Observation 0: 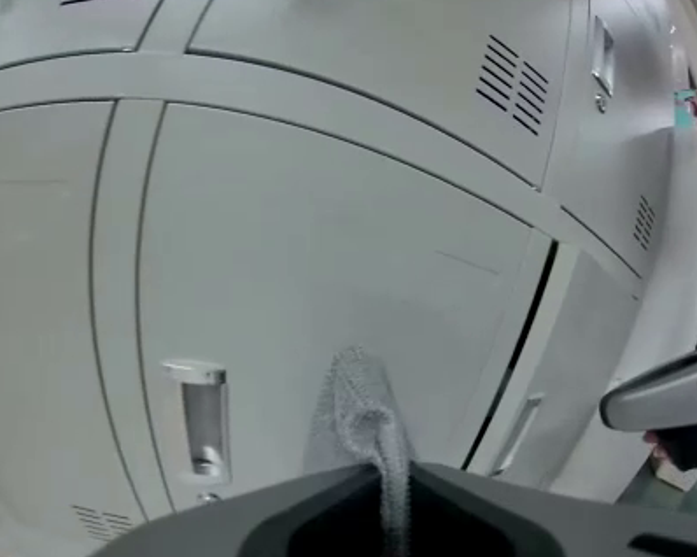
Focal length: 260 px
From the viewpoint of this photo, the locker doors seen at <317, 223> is 152 mm away.
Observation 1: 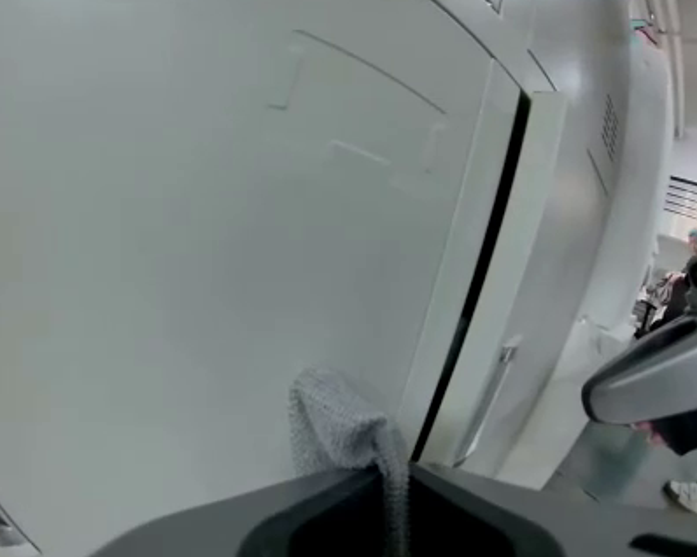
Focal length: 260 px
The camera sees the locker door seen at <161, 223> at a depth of 66 mm.
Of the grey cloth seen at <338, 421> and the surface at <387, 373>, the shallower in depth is the grey cloth seen at <338, 421>.
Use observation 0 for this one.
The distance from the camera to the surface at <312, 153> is 145 mm.
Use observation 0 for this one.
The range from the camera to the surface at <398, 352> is 178 mm.
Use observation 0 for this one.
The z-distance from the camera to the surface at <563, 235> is 199 mm.
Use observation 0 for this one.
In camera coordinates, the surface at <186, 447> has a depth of 152 mm.
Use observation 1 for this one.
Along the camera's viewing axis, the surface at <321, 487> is 67 mm out.
